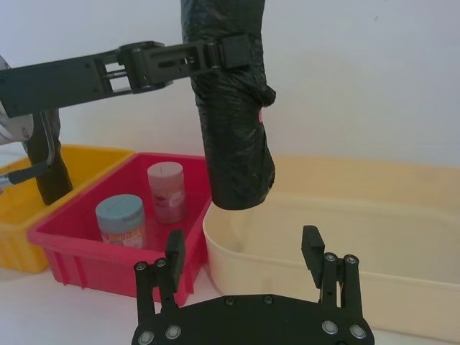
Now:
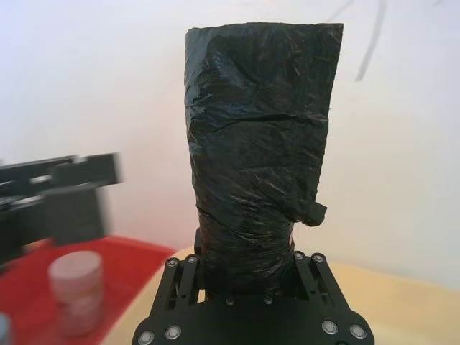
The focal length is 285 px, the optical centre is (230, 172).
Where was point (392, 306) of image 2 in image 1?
[414, 189]
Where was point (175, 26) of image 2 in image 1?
out of view
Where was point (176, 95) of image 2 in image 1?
hidden
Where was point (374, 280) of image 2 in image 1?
[399, 170]
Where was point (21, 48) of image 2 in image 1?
out of view
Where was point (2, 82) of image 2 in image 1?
[61, 29]
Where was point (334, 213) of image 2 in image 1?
[364, 120]
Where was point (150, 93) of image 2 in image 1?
hidden
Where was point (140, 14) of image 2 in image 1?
out of view
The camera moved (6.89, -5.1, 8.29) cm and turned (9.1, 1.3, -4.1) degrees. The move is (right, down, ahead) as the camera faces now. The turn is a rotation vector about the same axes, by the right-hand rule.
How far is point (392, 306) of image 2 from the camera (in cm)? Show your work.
In image 1: (414, 189)
Lens distortion: small
Without the rotation = (414, 189) rotated by (-9.1, -1.3, 4.1) degrees = (406, 248)
Disparity in y = 248 - 306 = -58 px
Pixels from centre = 248 - 172 = 76 px
Depth = (focal length * move down - pixels from centre * move ahead) / disparity = (285 * (-5.1) - 76 * 8.29) / (-58) = (-1453.5 - 630.04) / (-58) = -2083.54 / (-58) = 35.9 cm
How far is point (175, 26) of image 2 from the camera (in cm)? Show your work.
In image 1: out of view, so can't triangulate
Depth ~ 37.6 cm
